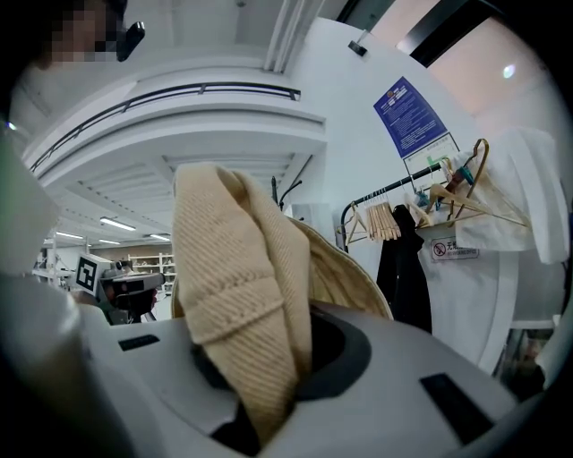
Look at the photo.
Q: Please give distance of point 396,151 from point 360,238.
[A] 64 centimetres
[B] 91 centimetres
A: A
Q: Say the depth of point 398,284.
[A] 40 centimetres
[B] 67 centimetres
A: A
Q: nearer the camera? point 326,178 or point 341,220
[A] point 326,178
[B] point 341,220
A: B
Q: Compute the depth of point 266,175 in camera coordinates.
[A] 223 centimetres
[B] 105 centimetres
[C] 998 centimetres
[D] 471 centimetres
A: A
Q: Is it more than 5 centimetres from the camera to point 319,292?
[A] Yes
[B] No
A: A
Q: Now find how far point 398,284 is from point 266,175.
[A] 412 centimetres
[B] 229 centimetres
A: B
